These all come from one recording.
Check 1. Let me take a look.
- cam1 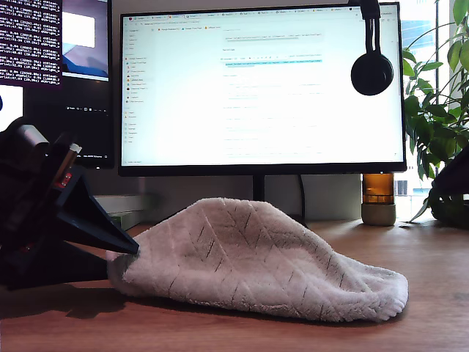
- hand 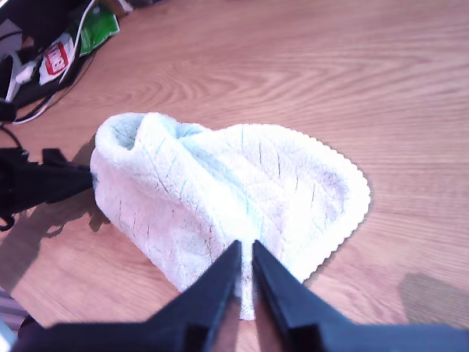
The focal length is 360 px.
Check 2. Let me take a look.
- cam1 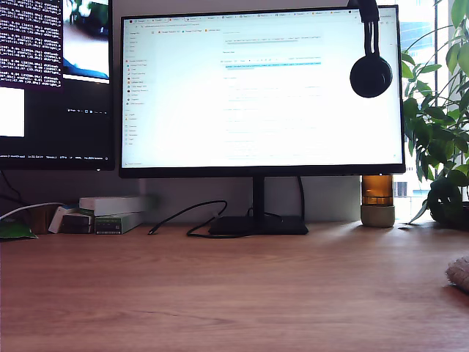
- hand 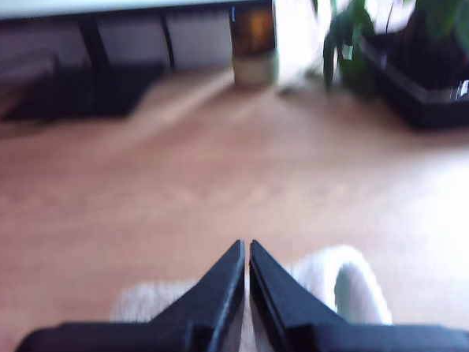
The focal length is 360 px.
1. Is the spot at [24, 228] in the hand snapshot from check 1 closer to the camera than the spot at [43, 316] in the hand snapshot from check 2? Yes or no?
No.
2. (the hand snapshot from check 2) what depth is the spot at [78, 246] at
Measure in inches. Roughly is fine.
Approximately 11 inches.
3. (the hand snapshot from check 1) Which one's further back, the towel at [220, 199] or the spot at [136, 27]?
The spot at [136, 27].
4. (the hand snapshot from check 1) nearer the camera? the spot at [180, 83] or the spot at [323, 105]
The spot at [323, 105].
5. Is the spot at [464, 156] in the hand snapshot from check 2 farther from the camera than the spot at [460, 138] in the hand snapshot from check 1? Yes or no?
Yes.
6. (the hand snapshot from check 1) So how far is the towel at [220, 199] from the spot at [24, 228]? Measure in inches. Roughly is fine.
Approximately 14 inches.
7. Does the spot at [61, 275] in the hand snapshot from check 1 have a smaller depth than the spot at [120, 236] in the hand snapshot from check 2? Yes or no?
No.
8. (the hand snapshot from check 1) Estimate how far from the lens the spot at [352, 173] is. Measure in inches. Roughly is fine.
Approximately 9 inches.
